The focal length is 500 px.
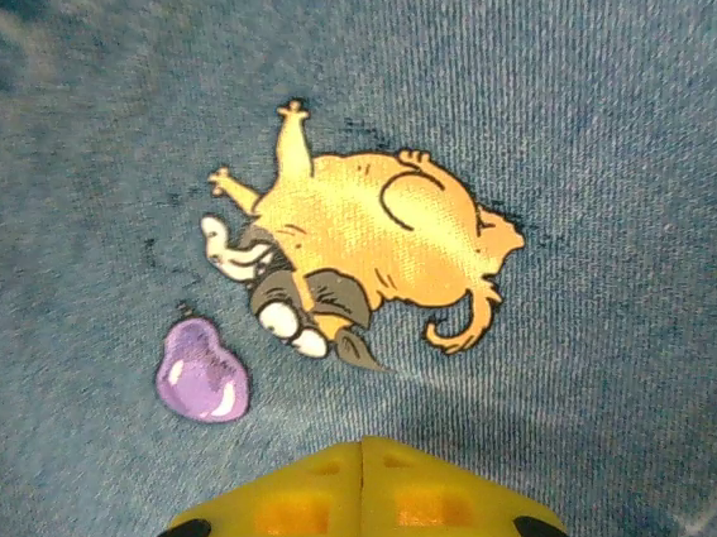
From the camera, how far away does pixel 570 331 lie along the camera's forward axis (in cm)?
9.3

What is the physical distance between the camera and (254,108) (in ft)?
0.30

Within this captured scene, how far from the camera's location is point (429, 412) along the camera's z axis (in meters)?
0.10

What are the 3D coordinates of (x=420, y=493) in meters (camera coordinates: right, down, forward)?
(0.009, 0.033, 0.071)

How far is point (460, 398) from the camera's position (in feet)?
0.33

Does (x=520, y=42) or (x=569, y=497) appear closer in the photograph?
(x=520, y=42)

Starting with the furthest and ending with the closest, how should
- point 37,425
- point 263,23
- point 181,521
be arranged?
point 37,425
point 263,23
point 181,521

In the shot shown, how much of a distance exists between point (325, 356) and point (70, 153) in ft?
0.22

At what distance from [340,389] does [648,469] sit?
0.06 meters

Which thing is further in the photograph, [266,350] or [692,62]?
[266,350]

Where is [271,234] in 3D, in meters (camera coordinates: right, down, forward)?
(-0.017, -0.007, 0.097)

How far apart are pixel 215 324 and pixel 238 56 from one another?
0.05m

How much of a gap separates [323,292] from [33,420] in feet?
0.27

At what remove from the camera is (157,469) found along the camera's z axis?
0.12 meters

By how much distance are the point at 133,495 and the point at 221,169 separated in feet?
0.28

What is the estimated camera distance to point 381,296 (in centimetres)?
9.7

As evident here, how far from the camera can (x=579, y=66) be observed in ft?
0.26

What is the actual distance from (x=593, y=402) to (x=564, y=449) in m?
0.01

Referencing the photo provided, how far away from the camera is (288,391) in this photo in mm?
107

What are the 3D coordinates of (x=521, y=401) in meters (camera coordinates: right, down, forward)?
(0.033, 0.027, 0.098)

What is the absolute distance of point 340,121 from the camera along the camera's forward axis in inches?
3.52

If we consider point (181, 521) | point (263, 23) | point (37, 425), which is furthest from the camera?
point (37, 425)
